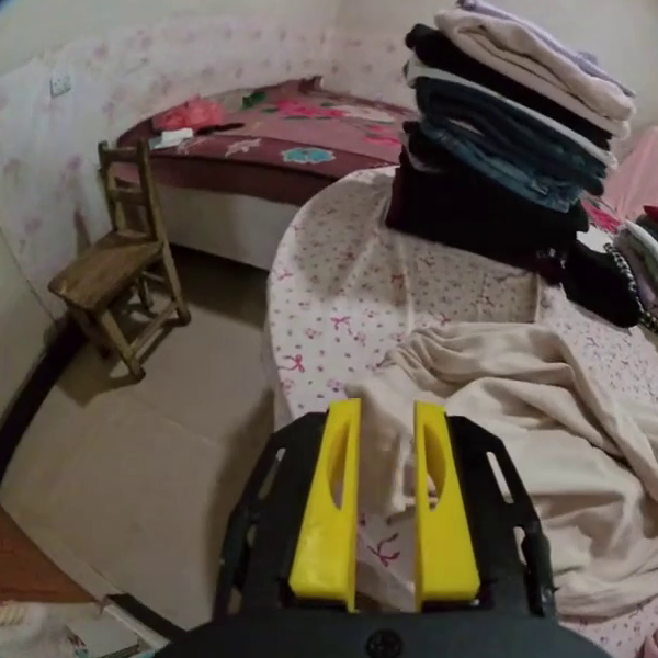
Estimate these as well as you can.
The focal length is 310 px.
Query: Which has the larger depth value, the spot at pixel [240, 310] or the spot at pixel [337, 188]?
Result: the spot at pixel [240, 310]
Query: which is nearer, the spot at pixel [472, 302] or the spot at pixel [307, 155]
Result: the spot at pixel [472, 302]
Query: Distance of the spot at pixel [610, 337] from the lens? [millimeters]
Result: approx. 483 mm
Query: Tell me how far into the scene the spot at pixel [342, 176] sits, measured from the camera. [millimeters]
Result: approx. 1052 mm
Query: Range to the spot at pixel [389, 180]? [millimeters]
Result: approx. 780 mm
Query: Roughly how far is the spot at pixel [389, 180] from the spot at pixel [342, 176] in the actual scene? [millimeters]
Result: approx. 328 mm
